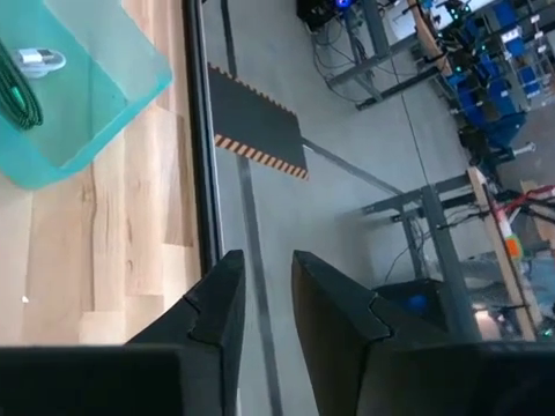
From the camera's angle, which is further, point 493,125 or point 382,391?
point 493,125

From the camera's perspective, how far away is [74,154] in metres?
0.337

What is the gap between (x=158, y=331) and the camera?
6.1 centimetres

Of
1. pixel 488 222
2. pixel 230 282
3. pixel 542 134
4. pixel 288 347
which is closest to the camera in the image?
pixel 230 282

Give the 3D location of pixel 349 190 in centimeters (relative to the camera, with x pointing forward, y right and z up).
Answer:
(312.2, 57.5, 14.6)

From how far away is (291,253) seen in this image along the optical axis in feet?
7.189

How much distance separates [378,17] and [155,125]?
3.409 meters

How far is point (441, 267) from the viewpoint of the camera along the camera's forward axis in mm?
2704

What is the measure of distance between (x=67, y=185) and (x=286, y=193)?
203.8 centimetres

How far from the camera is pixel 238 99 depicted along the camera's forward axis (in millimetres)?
2209

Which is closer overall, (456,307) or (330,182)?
(456,307)

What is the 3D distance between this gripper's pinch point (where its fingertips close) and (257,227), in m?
1.899

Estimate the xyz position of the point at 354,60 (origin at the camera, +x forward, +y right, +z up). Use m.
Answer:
(3.725, 0.736, 1.431)

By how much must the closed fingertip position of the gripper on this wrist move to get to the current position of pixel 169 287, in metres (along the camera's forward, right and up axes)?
(0.273, -0.112, -0.064)

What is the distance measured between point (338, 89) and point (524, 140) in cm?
288.2

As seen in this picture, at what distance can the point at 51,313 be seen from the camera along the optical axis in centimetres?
28.3

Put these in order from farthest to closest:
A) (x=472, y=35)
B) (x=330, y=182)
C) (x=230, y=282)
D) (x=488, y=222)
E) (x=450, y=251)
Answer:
(x=472, y=35), (x=330, y=182), (x=450, y=251), (x=488, y=222), (x=230, y=282)

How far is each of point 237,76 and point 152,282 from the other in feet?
7.079

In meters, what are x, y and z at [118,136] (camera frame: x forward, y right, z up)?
(0.386, -0.170, 0.076)

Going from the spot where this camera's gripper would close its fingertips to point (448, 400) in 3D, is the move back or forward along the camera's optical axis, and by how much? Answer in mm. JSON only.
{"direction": "back", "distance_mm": 65}

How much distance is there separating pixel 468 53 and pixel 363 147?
3.992ft

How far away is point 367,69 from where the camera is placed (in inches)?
135.75

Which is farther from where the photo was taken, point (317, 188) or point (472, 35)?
point (472, 35)

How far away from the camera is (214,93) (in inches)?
79.93

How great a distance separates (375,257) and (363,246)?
0.178m

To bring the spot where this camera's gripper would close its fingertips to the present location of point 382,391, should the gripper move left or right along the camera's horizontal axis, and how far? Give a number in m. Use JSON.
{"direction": "right", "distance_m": 0.017}

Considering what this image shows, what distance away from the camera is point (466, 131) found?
223.02 inches
